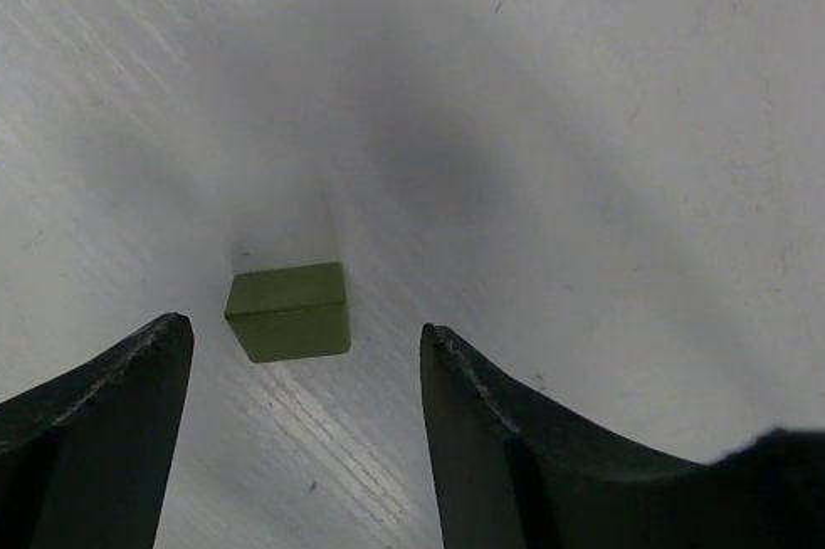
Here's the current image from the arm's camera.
From the end effector fingertips to the small olive-green block at pixel (288, 311) it is 10 mm.
